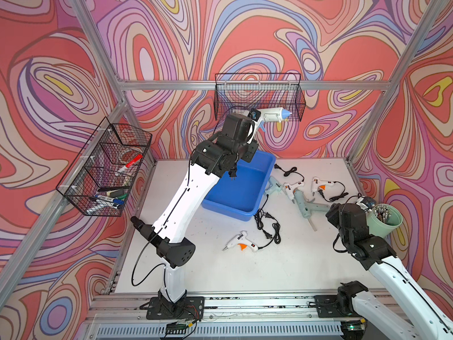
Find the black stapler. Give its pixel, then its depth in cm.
(136, 222), 92.6 cm
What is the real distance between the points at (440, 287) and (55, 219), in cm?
123.1
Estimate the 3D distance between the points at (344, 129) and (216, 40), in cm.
76.8
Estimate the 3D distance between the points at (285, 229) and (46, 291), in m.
0.85
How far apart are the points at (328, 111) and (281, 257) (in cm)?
73.5
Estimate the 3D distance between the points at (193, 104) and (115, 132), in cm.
36.8
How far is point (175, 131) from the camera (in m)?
1.12
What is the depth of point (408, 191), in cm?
83.1
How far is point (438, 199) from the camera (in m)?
0.71
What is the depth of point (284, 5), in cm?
73.6
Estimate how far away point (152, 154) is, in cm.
121.6
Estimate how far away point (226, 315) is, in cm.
73.8
